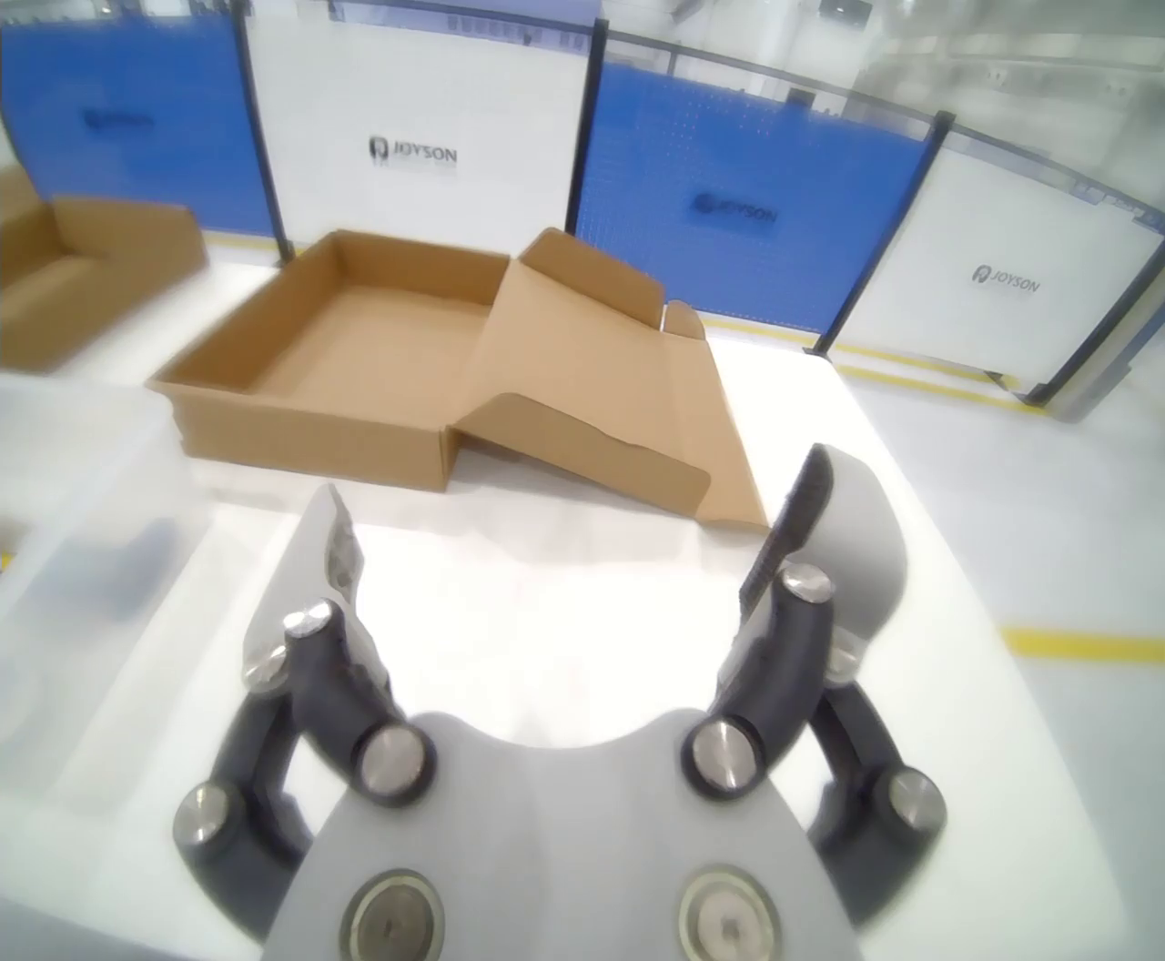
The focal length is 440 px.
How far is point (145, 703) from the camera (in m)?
0.22
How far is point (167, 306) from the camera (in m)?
0.47
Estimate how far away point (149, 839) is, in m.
0.18
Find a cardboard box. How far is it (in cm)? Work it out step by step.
Location: (374, 351)
Opposite edges: (217, 327), (720, 386)
Apparent span = √((720 - 217)² + (386 - 327)²) = 506 px
Actual span ≈ 49.0 cm
Depth = focal length × actual span / apparent span = 440 × 49.0 / 506 = 42.6 cm
